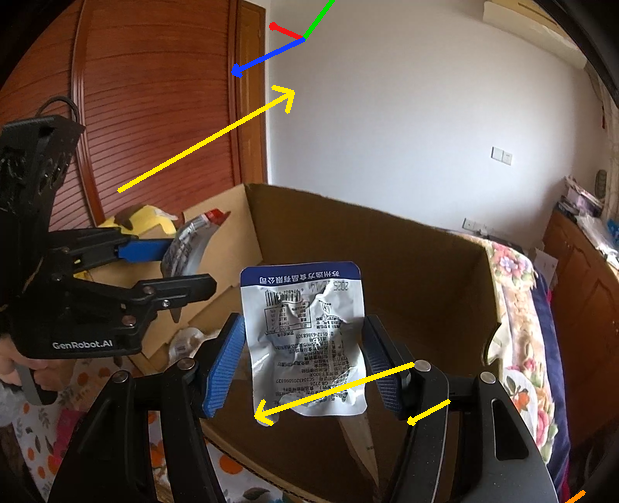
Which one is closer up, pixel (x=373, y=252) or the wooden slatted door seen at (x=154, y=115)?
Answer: Pixel (x=373, y=252).
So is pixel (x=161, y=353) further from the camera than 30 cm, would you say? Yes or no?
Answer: No.
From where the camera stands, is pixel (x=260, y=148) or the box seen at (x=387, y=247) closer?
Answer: The box seen at (x=387, y=247).
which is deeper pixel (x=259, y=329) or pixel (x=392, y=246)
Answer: Pixel (x=392, y=246).
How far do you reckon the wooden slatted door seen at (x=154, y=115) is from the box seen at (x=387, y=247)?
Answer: 85.5 cm.
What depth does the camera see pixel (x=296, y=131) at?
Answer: 186.0 cm.
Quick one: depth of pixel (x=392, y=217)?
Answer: 22.5 cm.
